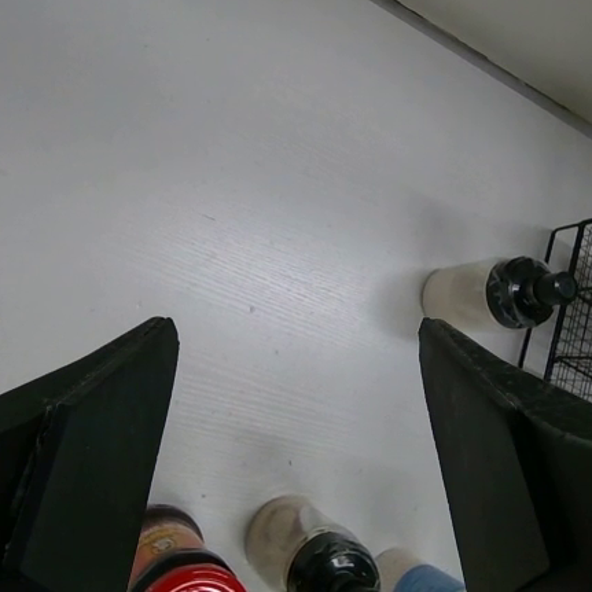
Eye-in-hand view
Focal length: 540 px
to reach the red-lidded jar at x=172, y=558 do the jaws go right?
No.

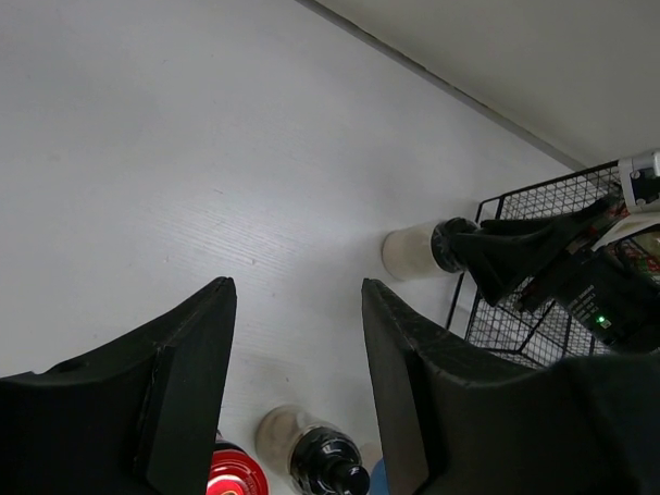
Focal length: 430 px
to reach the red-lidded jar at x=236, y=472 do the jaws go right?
No.

